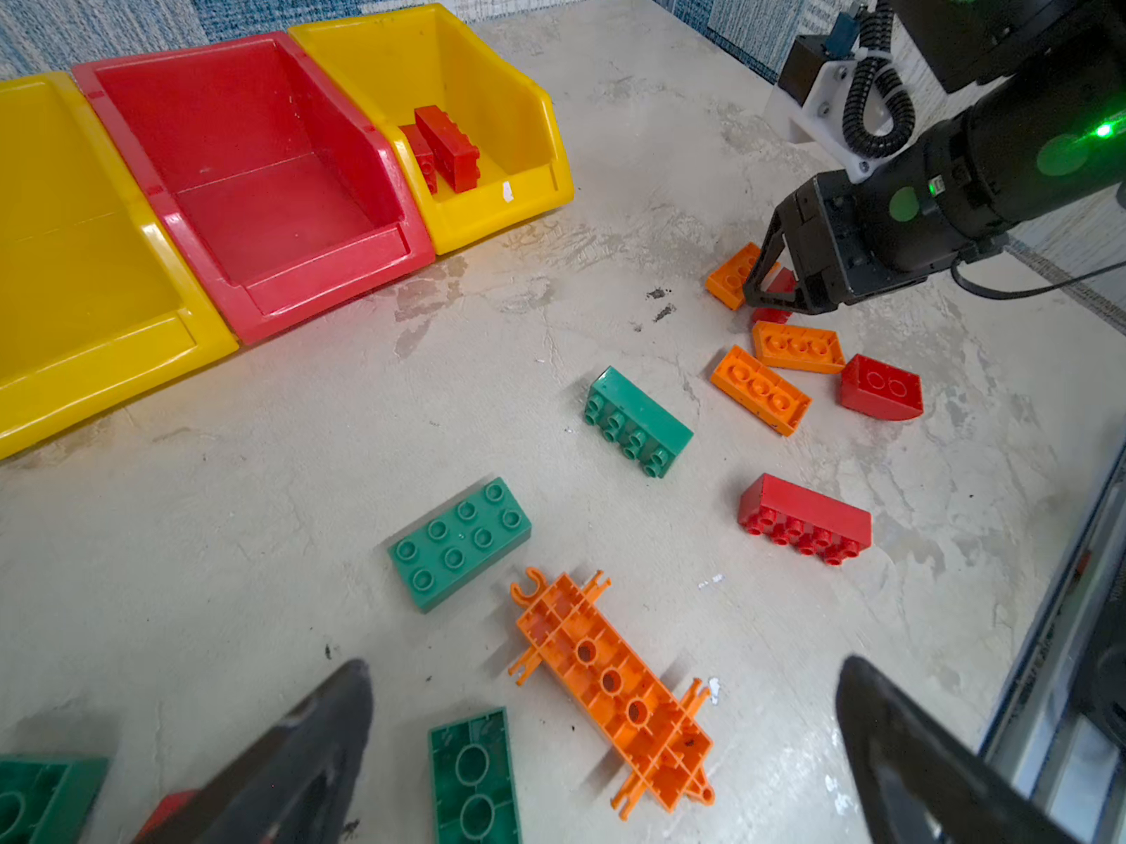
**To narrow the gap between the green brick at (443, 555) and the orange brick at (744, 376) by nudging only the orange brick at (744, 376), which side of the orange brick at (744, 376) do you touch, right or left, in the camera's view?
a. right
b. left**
a.

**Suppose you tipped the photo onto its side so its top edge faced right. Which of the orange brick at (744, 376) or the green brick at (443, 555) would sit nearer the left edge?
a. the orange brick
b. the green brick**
b.

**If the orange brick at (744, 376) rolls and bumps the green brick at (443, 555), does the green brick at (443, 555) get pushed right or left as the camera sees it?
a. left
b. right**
a.

